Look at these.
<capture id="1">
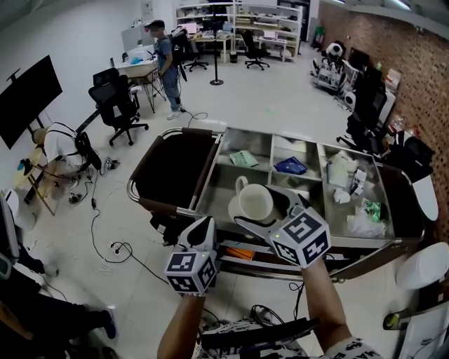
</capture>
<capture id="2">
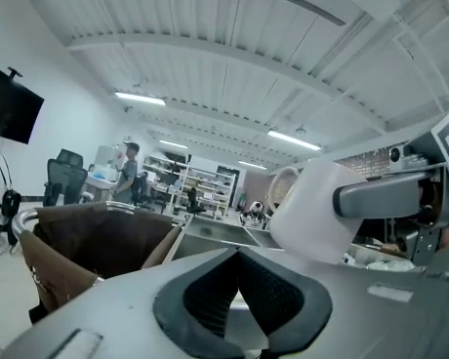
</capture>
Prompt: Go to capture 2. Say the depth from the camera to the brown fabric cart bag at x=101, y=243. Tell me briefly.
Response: That's 0.40 metres.

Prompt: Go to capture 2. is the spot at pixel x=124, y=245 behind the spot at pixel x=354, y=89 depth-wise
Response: no

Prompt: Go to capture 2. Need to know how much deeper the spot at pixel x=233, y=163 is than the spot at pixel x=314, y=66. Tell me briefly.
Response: About 2.80 metres.

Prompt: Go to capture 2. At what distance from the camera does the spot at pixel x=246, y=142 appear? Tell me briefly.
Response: Close to 3.88 metres.

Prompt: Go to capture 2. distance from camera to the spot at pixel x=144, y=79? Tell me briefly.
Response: 2.32 metres.

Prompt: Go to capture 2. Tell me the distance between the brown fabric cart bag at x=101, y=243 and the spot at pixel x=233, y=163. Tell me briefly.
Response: 3.81 metres or so.

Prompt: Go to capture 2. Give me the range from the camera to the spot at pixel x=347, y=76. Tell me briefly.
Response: Roughly 1.20 metres.

